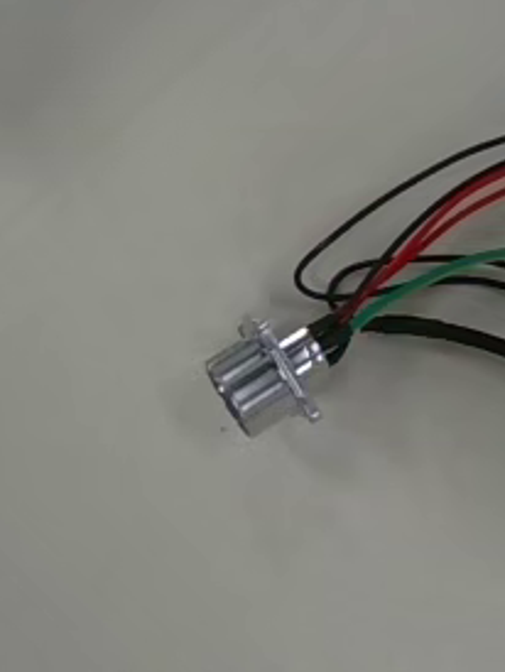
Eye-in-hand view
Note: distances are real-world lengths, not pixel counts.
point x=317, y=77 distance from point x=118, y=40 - 3.2 inches
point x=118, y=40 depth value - 13.9 inches
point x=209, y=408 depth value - 12.1 inches
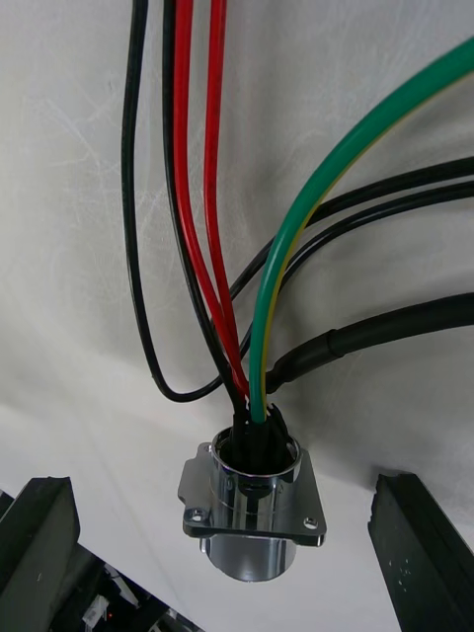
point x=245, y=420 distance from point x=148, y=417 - 3.6 inches
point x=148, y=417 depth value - 7.0 inches
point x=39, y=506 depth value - 3.6 inches
